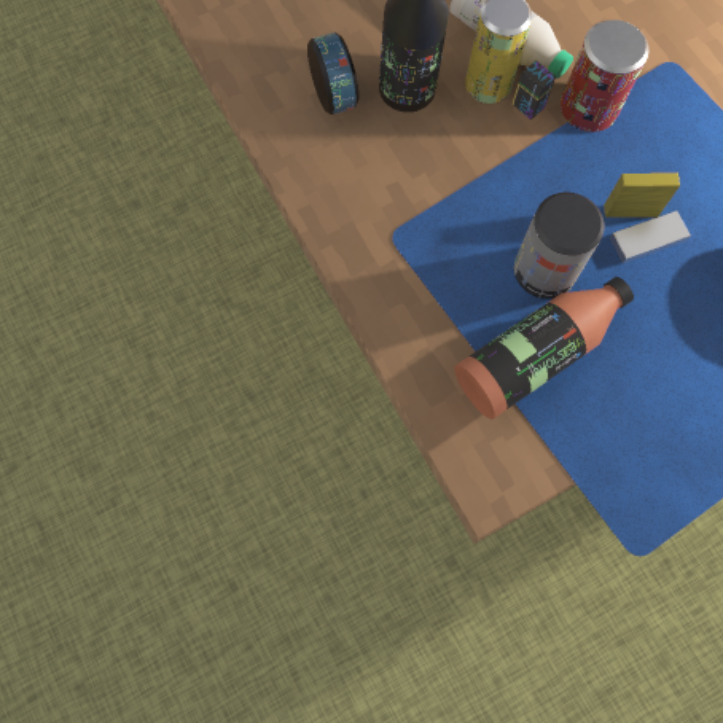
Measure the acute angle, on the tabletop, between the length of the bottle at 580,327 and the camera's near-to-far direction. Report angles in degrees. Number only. 51
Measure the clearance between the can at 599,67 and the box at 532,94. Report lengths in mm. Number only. 17
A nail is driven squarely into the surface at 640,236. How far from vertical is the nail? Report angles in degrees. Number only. 0
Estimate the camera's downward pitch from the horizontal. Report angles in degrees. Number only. 73
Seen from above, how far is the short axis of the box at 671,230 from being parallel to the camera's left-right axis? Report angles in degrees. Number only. 65
